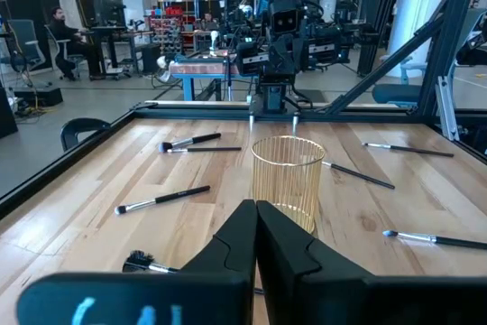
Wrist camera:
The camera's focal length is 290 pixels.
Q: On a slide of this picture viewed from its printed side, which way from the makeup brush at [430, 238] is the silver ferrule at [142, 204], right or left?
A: Left
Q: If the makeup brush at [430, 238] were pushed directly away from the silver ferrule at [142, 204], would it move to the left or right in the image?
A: Right
